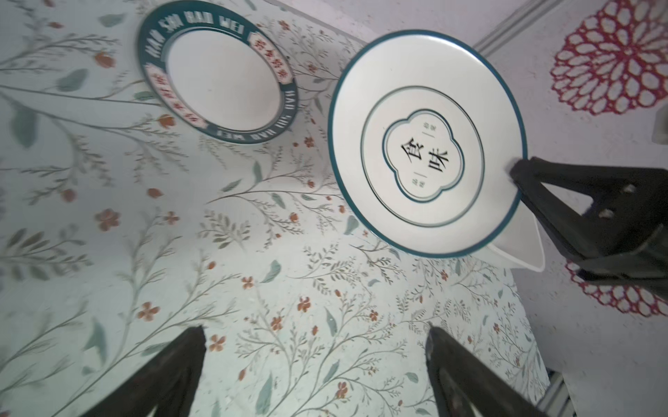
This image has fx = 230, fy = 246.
Q1. I'm trying to tell which is farther from the camera, the spot at pixel (383,395) or the spot at pixel (248,252).
A) the spot at pixel (383,395)
B) the spot at pixel (248,252)
A1. A

Q2. Of the spot at pixel (236,120) and the spot at pixel (548,92), is the latter farther from the camera?
A) Yes
B) No
A2. A

Q3. Give the depth of the spot at pixel (190,27) relative to the camera.
A) 28 centimetres
B) 56 centimetres
A3. A

Q4. What depth would a depth sensor at the camera report for the spot at pixel (136,21)?
A) 25 centimetres
B) 15 centimetres
C) 42 centimetres
D) 9 centimetres
A4. A

Q5. I want to know how far the spot at pixel (251,302) is from the camera.
A) 23 centimetres
B) 13 centimetres
A5. A

Q6. How far would I have to move to get from the spot at pixel (548,92) to the spot at pixel (383,395) in a straight line?
A) 31 centimetres
B) 68 centimetres
C) 102 centimetres
D) 46 centimetres
A6. B

